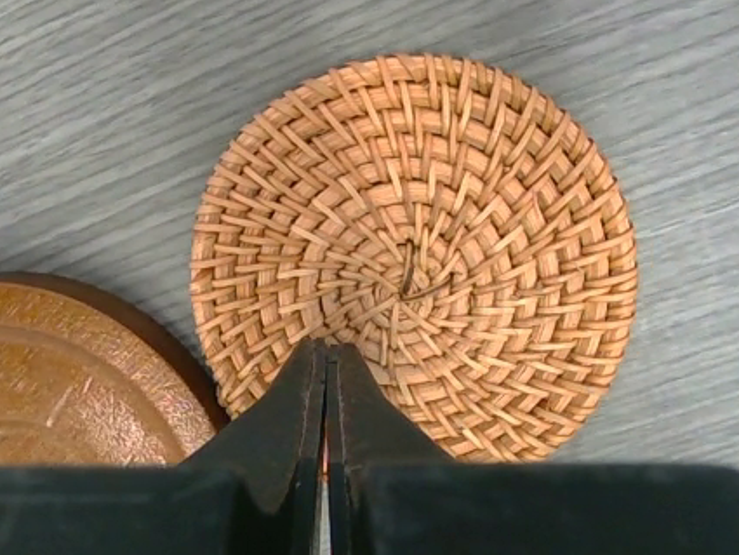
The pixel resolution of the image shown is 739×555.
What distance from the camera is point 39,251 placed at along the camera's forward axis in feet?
0.508

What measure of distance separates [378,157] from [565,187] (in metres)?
0.038

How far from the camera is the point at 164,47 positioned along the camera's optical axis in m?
0.143

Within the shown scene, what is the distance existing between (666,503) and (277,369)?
122 millimetres

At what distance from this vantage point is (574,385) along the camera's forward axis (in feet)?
0.476

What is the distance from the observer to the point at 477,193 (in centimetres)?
14.0

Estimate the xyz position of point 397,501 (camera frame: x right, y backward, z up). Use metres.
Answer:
(0.001, -0.034, -0.011)

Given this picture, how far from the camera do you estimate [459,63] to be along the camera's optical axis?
0.136m

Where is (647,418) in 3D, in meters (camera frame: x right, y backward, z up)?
(0.063, -0.157, -0.032)

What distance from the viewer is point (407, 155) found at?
0.456 ft

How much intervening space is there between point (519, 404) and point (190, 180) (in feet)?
0.283

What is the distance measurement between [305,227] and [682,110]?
8.1 centimetres

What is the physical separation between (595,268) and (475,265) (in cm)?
2.4

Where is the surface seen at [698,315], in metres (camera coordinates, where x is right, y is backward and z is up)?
(0.071, -0.151, -0.008)

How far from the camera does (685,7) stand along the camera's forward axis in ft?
0.451

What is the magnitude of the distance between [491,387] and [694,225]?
0.180 feet

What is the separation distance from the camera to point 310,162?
140 mm

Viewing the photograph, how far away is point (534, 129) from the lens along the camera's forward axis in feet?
0.450
